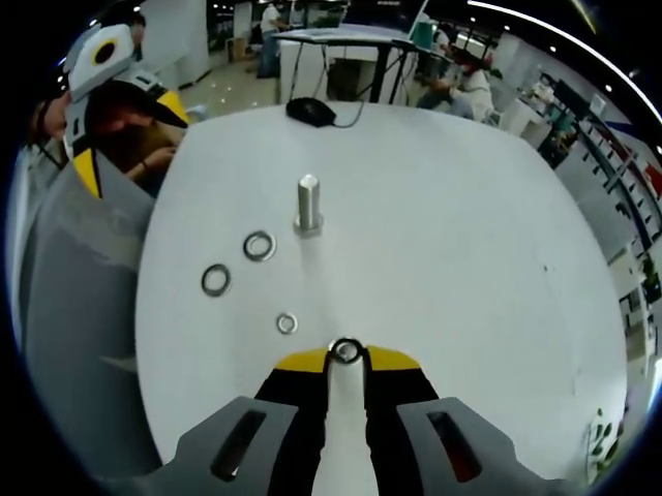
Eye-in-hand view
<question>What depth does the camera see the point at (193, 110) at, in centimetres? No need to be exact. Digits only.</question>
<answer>64</answer>
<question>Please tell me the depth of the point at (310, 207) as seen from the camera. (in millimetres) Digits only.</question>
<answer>199</answer>
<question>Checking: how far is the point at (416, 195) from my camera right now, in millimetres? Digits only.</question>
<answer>284</answer>
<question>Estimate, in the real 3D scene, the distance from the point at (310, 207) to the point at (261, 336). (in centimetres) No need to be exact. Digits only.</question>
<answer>13</answer>
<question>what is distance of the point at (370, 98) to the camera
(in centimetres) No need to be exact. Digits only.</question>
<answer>65</answer>
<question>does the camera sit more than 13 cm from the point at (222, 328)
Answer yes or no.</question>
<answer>yes</answer>
